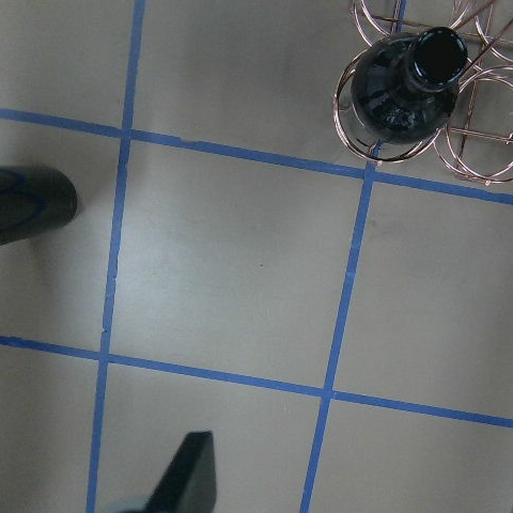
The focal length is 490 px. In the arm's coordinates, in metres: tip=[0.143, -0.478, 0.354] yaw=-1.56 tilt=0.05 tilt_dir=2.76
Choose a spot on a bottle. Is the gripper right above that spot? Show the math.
Bottle: pixel (398, 112)
Going straight down, the gripper lands at: (343, 266)
Offset right in the image ~ 0.032 m
Offset up in the image ~ 0.127 m
Image right, in the arm's axes = (cos(yaw), sin(yaw)) = (cos(-1.56), sin(-1.56)) = (0.011, -1.000)
Image up, in the arm's axes = (-sin(yaw), cos(yaw)) = (1.000, 0.011)
Move = offset right * image right + offset up * image up = 0.032 * (0.011, -1.000) + 0.127 * (1.000, 0.011) = (0.127, -0.031) m
Goal = tip + move = (0.143, -0.478) + (0.127, -0.031) = (0.270, -0.509) m
Distance to move = sqrt(0.127**2 + (-0.031)**2) = 0.131 m
Lined up (within 0.02 m)? 0.131 >= 0.02, so no
